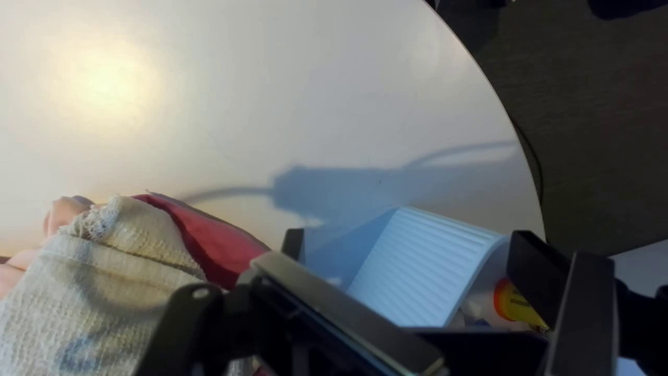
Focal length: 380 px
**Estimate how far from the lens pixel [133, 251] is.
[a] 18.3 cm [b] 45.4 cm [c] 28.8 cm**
c

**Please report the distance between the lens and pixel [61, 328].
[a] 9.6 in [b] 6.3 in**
a

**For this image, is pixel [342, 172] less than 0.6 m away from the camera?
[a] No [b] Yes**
b

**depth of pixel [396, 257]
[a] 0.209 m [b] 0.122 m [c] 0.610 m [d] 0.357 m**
d

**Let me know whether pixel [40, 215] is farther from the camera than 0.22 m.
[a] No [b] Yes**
b

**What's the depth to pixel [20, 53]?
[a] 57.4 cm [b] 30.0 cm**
b

